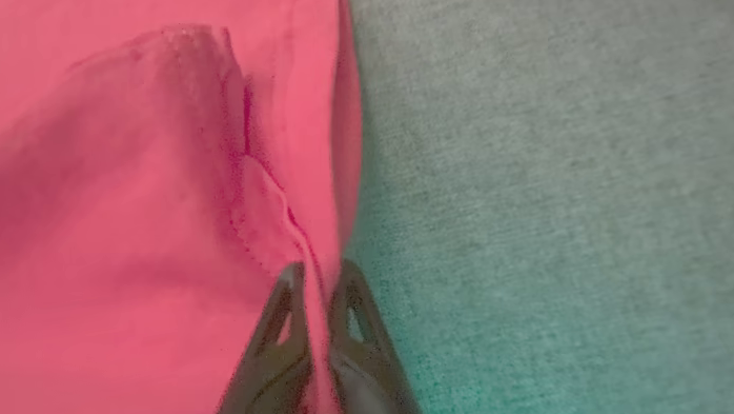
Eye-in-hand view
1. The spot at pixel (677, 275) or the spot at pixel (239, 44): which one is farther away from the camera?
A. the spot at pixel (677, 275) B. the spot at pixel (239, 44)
B. the spot at pixel (239, 44)
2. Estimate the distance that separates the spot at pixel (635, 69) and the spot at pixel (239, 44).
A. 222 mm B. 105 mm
B. 105 mm
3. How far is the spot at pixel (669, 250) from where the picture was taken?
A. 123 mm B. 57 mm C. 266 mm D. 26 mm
A. 123 mm
